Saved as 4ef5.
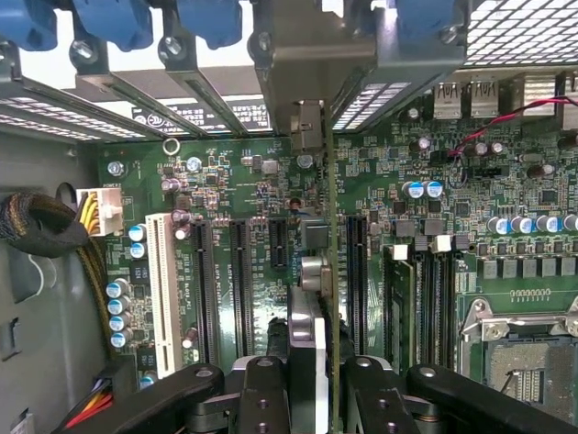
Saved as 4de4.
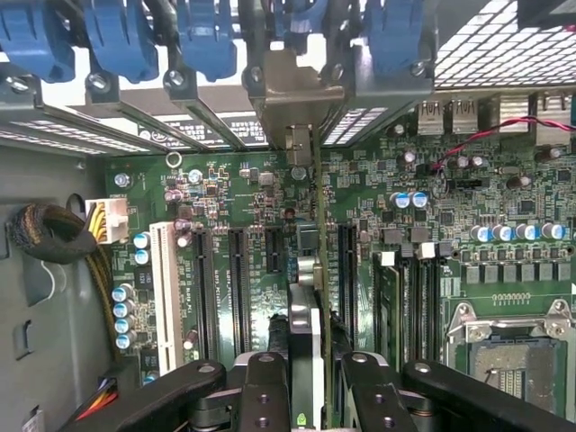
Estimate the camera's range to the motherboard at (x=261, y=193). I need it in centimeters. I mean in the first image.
19.2 cm
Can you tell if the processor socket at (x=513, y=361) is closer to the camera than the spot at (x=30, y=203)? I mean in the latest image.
No
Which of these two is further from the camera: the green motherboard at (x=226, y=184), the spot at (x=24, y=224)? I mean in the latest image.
The green motherboard at (x=226, y=184)
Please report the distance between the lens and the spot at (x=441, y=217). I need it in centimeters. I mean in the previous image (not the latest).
19.3 cm
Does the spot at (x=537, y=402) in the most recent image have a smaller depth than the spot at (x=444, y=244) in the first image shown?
No
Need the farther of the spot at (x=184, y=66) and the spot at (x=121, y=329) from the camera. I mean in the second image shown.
The spot at (x=121, y=329)
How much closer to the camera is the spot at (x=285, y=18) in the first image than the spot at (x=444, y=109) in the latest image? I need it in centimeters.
10.7 cm
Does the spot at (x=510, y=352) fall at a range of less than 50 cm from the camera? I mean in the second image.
Yes
